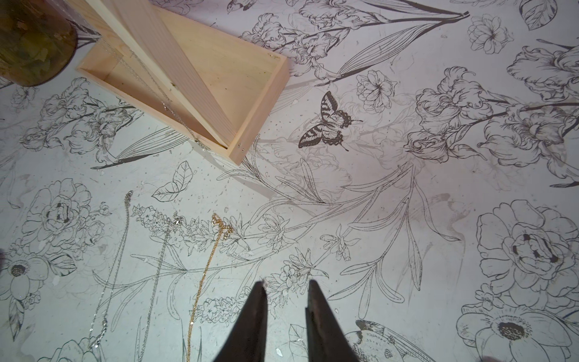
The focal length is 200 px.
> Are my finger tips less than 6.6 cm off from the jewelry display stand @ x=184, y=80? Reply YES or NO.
NO
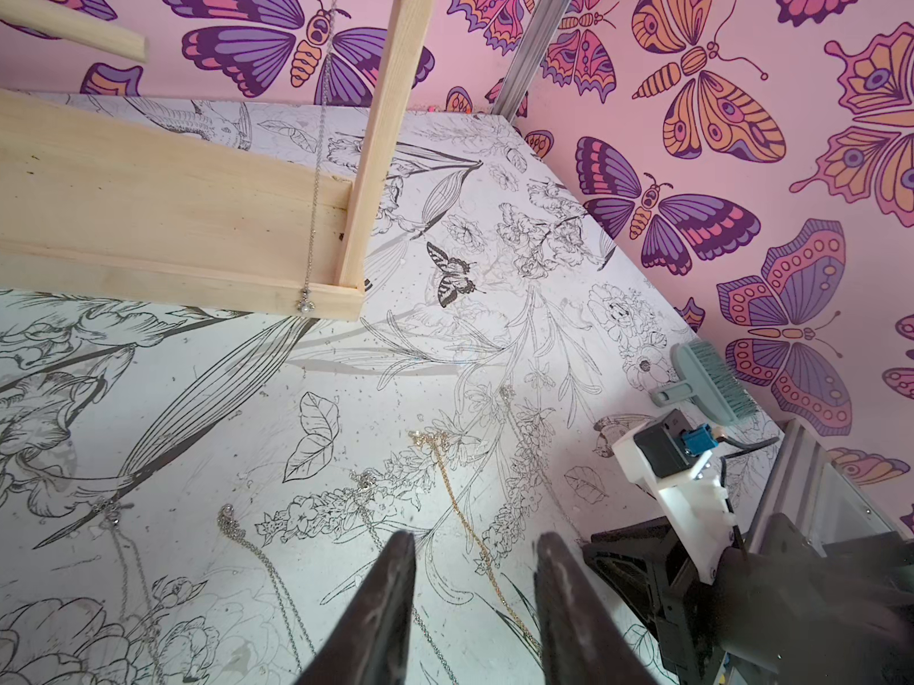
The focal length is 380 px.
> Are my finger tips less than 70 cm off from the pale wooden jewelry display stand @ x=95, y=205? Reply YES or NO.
YES
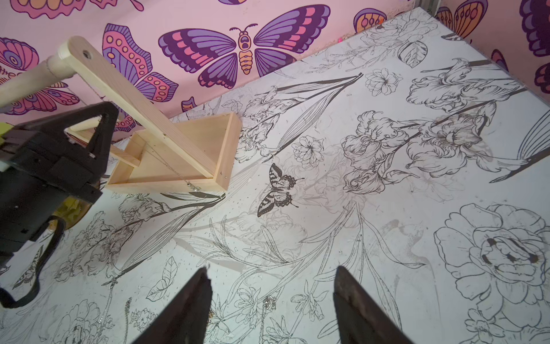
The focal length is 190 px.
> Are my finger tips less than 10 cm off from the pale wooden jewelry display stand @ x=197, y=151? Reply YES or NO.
NO
